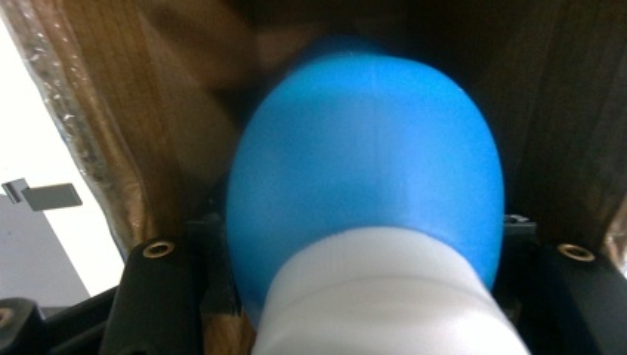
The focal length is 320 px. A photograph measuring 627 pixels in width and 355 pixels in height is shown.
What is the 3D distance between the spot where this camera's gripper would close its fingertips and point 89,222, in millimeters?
266

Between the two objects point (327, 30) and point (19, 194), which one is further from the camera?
point (19, 194)

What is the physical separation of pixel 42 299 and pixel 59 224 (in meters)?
1.301

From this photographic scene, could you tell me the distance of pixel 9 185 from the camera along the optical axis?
0.935ft

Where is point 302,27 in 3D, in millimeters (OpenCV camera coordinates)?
(-7, -90, 191)

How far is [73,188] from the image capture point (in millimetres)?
263

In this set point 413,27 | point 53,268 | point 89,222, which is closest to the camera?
point 413,27

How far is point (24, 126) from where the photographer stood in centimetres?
23.9

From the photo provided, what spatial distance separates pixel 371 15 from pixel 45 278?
1.483 meters

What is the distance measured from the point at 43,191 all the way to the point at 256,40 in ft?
0.738

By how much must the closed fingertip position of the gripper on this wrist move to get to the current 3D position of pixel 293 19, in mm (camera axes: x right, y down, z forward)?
(-22, -101, 76)

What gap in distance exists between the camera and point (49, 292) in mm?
1194

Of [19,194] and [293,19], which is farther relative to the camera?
[19,194]

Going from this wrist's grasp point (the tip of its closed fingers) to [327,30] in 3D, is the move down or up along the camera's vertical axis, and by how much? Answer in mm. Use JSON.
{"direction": "up", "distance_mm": 96}

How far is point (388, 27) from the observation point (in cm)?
19.1

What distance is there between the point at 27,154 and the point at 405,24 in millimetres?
295

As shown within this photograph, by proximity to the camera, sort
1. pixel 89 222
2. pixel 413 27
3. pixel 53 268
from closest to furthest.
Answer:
pixel 413 27 → pixel 89 222 → pixel 53 268

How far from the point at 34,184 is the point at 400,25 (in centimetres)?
30.5

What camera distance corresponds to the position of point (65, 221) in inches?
10.96

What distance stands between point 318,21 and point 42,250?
1358 millimetres

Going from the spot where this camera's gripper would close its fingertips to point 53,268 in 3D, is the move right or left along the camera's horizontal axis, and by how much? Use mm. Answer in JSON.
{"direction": "left", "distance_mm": 941}

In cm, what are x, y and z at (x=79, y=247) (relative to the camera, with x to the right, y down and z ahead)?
(-21.5, 6.4, 29.2)

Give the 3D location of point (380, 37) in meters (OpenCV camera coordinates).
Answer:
(0.040, -0.085, 0.193)

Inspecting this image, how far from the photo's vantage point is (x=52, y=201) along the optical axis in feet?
0.884

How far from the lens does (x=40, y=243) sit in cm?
108.8

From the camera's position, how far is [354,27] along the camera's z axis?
0.627 feet
